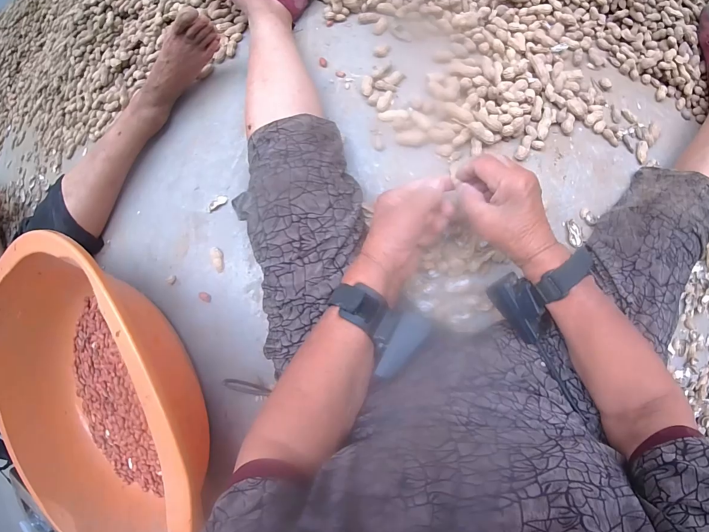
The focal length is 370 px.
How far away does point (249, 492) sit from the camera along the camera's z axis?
0.722 ft

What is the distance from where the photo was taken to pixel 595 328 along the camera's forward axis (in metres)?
0.28

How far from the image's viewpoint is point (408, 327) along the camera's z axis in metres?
0.34

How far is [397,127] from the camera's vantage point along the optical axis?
0.48m

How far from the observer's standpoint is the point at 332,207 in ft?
1.28

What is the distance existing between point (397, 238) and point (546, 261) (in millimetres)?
142

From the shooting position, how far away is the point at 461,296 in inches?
17.62

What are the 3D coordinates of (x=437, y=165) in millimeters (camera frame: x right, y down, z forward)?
(105, -133, 464)

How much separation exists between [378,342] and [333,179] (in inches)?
7.10

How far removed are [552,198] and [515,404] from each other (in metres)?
0.29

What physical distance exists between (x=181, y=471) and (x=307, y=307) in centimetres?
21.4

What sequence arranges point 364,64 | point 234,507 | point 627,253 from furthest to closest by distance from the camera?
point 364,64 → point 627,253 → point 234,507

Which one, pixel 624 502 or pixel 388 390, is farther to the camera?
pixel 388 390

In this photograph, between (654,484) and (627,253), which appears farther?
(627,253)

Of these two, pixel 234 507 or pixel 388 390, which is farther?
pixel 388 390

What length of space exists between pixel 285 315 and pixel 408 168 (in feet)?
0.81

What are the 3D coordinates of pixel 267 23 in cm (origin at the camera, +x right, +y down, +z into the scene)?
(-15.1, -35.3, 45.3)

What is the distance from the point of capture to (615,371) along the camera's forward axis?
0.846 ft

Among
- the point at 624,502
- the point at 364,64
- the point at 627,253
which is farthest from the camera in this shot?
the point at 364,64

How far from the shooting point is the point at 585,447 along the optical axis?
216 millimetres

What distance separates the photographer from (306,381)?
0.29 m

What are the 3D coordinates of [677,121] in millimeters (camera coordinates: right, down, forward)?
(509, -260, 401)

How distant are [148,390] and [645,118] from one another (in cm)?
74.5
